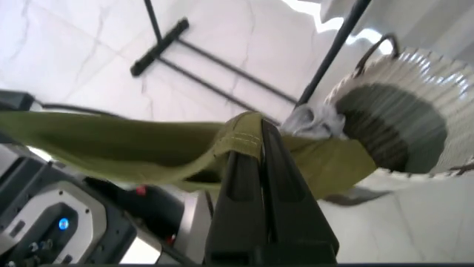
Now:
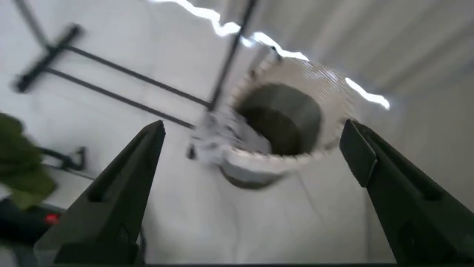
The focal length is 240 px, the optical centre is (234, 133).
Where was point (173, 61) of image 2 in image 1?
[267, 57]
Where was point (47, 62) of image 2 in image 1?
[160, 52]
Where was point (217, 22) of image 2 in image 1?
[319, 18]
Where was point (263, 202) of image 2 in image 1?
[347, 221]
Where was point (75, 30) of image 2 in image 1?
[183, 23]
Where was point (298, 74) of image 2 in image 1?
[418, 74]
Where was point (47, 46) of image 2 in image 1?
[159, 38]
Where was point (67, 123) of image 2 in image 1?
[166, 106]
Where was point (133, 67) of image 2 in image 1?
[229, 60]
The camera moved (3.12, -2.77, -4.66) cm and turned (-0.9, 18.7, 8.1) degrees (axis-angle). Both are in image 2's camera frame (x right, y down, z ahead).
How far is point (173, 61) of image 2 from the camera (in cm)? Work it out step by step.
Same point in image 1: (267, 57)
Lens distortion: small
Corrected for the turn = (267, 57) rotated by (0.9, -18.7, -8.1) degrees = (176, 53)
Parallax in y = 53 - 61 = -8 px, too small to triangulate
Depth ≈ 121.0 cm
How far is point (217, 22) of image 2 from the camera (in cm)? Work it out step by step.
Same point in image 1: (319, 18)
Lens distortion: small
Corrected for the turn = (319, 18) rotated by (0.9, -18.7, -8.1) degrees = (222, 14)
Parallax in y = 14 - 22 = -8 px, too small to triangulate
Depth ≈ 134.5 cm
